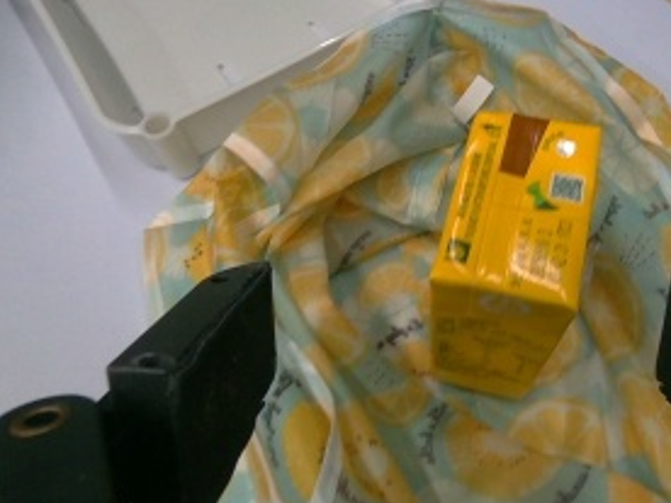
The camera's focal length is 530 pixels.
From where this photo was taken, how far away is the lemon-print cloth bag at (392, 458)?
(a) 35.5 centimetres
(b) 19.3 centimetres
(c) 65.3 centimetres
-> (b) 19.3 centimetres
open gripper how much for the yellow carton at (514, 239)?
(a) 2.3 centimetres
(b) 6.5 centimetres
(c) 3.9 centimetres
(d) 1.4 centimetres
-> (c) 3.9 centimetres
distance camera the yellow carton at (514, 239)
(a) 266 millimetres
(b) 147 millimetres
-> (b) 147 millimetres
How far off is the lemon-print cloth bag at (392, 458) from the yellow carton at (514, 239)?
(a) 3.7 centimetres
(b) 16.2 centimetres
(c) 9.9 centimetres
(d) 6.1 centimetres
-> (c) 9.9 centimetres
